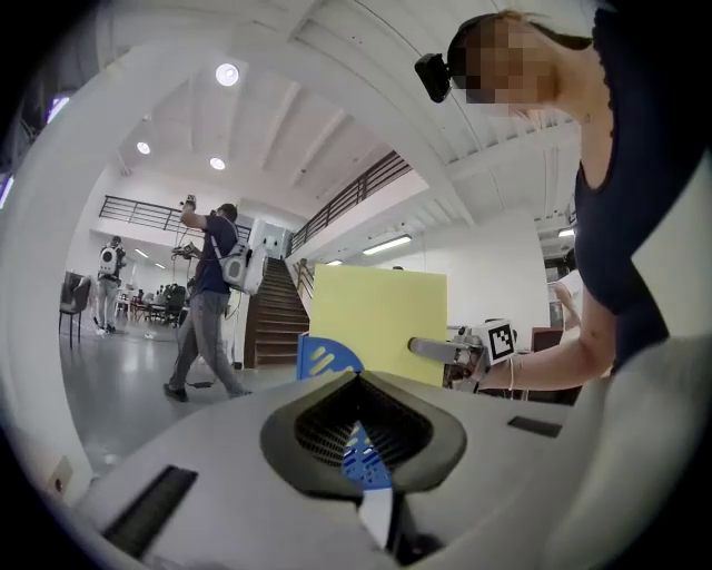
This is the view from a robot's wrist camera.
[INFO] point column 265, row 316 vs the file holder located at column 325, row 359 closest: The file holder located at column 325, row 359
[INFO] depth at the folder located at column 379, row 324: 26 cm
[INFO] depth reading for point column 346, row 262: 521 cm
[INFO] lens-to-point column 285, row 349 distance: 251 cm
[INFO] the file holder located at column 325, row 359 / the folder located at column 379, row 324 distance: 10 cm
[INFO] point column 352, row 129 vs point column 276, row 248 nearer camera: Point column 352, row 129
[INFO] point column 458, row 273 depth value: 258 cm
[INFO] distance camera to point column 406, row 369: 26 cm
